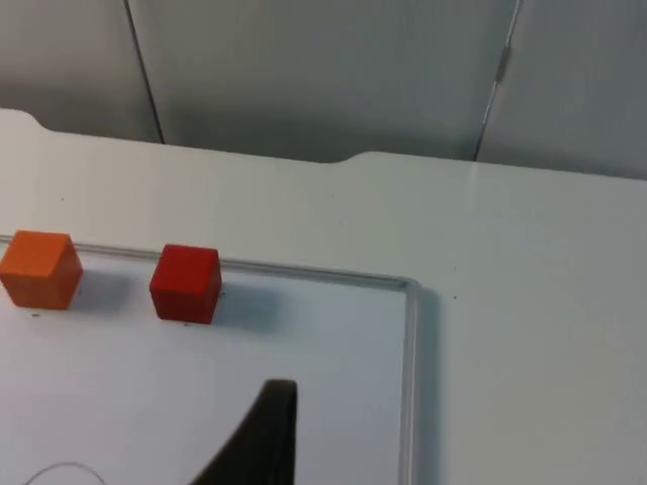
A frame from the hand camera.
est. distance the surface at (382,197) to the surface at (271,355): 228 mm
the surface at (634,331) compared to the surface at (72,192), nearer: the surface at (634,331)
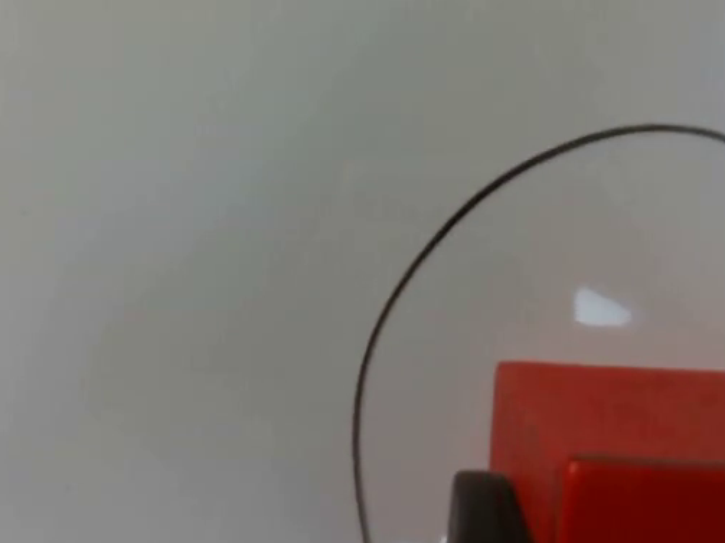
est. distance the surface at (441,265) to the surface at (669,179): 36 mm
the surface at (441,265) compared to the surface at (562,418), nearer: the surface at (562,418)
